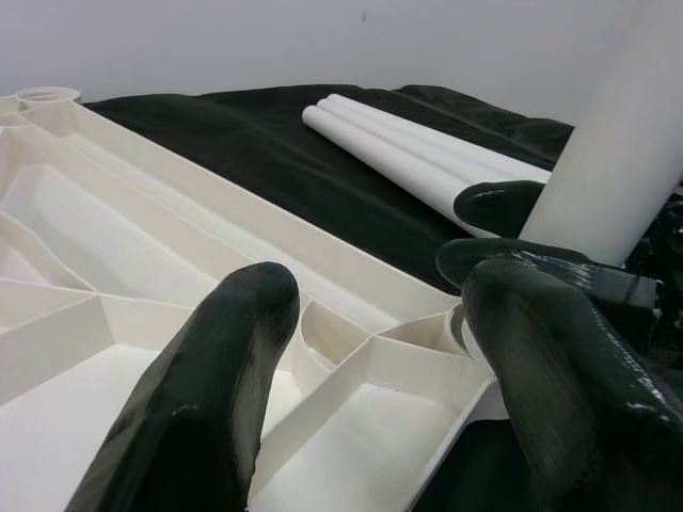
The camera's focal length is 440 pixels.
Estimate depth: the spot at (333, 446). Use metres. 0.173
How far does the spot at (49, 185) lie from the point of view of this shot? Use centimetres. 31.8
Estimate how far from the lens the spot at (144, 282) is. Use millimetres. 248
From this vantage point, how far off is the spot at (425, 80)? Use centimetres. 81.9
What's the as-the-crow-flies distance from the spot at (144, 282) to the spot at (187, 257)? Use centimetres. 2.8
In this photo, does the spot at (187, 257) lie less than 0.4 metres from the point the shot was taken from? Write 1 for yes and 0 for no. 1
